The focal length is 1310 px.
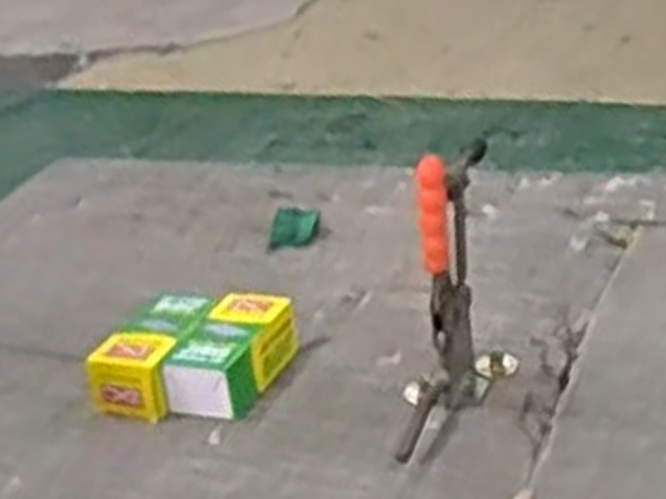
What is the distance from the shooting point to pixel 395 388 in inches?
42.83

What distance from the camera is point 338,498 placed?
968 mm

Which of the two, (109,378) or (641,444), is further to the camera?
(109,378)

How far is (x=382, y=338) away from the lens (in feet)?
3.82

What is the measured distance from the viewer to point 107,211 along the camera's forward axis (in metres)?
1.48

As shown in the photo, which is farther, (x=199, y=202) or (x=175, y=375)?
(x=199, y=202)

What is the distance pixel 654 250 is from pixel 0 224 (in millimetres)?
735

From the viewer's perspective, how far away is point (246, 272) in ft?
4.35

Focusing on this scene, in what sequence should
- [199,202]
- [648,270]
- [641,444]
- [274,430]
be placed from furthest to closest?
[199,202] > [648,270] > [274,430] > [641,444]

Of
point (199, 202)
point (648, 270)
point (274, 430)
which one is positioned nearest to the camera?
point (274, 430)

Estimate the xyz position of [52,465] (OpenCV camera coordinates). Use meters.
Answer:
(-0.219, 0.169, 1.056)

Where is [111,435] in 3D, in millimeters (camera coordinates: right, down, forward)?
(-178, 150, 1078)

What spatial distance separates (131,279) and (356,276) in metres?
0.23

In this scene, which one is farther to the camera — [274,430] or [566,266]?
[566,266]

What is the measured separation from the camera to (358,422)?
104.4cm

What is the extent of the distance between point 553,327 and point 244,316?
26.8cm

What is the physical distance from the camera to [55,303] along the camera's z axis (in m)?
1.29

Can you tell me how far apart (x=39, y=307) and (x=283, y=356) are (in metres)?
0.29

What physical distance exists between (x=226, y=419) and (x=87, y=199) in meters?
0.56

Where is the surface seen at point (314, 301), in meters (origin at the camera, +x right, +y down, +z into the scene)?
(-0.017, 0.049, 1.239)

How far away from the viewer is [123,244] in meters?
1.39

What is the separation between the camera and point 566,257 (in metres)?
1.25

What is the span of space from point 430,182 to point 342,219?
1.477 feet
